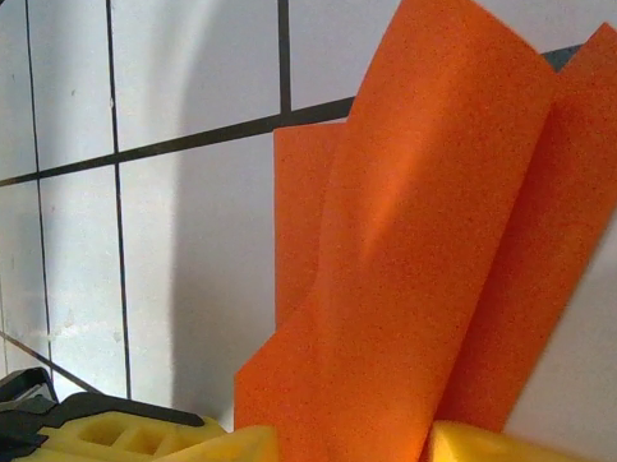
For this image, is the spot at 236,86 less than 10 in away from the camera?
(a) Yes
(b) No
a

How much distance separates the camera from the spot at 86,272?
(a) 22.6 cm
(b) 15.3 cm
a

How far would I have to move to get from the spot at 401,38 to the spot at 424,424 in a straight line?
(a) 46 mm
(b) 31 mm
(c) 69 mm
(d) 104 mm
c

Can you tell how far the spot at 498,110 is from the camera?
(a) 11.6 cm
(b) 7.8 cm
b

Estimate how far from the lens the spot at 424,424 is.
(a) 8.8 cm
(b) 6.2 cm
a

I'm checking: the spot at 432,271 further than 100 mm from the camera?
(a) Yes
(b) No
b

